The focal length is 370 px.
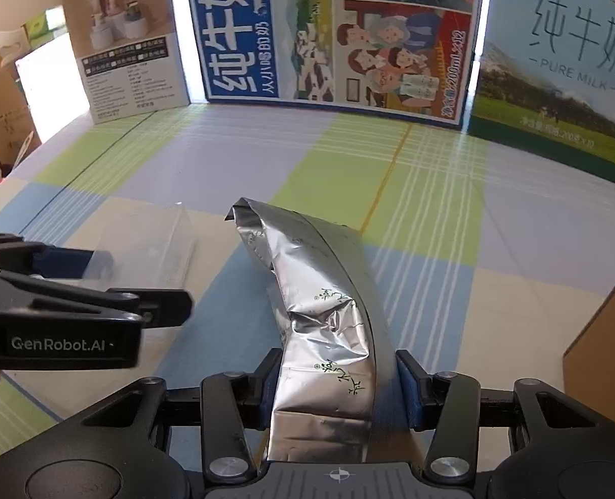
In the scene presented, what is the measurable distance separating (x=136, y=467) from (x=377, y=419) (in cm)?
6.5

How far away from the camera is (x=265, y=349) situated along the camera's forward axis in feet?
0.605

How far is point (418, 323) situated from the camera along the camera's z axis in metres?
0.188

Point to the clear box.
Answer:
[149,235]

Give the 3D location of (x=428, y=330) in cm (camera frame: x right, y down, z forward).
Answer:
(6.2, 4.2, 18.5)

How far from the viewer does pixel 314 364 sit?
0.324 feet

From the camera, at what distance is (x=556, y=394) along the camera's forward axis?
2.83 inches

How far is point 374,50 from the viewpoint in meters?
0.298

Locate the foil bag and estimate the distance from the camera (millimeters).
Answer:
(318, 322), 107 millimeters

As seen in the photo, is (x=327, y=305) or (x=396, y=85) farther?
(x=396, y=85)

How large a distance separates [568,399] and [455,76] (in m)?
0.297

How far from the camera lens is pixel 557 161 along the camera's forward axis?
0.289 meters

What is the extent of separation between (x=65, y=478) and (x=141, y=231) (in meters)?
0.228

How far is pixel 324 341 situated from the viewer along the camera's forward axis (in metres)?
0.103

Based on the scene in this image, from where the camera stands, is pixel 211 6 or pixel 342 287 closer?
pixel 342 287

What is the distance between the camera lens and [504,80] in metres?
0.268

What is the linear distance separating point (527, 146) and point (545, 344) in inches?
8.16

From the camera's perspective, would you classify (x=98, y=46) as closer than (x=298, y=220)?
No

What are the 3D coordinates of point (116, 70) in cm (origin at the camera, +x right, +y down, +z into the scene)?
(-21.8, -20.2, 35.2)
